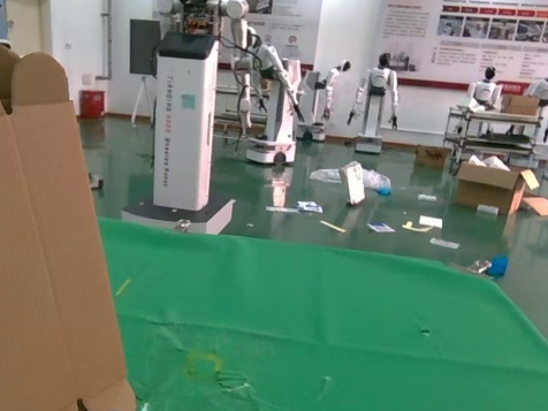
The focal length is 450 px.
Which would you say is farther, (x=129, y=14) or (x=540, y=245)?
(x=129, y=14)

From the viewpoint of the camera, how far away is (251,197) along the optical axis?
377.5 centimetres

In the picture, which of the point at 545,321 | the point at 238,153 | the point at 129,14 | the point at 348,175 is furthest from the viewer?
the point at 129,14

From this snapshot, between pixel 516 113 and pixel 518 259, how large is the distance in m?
3.20

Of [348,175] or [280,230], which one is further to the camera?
[348,175]

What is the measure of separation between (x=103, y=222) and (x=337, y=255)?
0.43 meters

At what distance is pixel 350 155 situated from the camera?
611.4 cm

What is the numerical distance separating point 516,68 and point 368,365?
256.15 inches

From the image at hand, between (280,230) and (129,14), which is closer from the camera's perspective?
(280,230)

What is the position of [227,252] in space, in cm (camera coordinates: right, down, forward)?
(-7.8, 7.9, 74.2)

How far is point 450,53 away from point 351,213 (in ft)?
11.68

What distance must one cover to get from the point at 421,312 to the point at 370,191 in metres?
3.83

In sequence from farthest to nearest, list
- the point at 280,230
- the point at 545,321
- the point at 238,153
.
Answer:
the point at 238,153 > the point at 280,230 > the point at 545,321

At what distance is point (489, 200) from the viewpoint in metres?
4.21

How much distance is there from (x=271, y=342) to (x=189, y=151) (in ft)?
6.47

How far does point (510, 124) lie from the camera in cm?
551.7

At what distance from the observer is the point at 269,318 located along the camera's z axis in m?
0.56

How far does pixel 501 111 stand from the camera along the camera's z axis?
564.4 centimetres

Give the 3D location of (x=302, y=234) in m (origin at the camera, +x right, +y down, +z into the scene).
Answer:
(0.185, 0.196, 3.037)

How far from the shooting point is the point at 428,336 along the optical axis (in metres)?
0.56

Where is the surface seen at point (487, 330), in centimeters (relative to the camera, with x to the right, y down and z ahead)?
(27.6, 16.3, 58.7)

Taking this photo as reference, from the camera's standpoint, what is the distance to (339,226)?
10.757 ft

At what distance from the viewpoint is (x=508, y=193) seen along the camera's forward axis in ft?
13.45
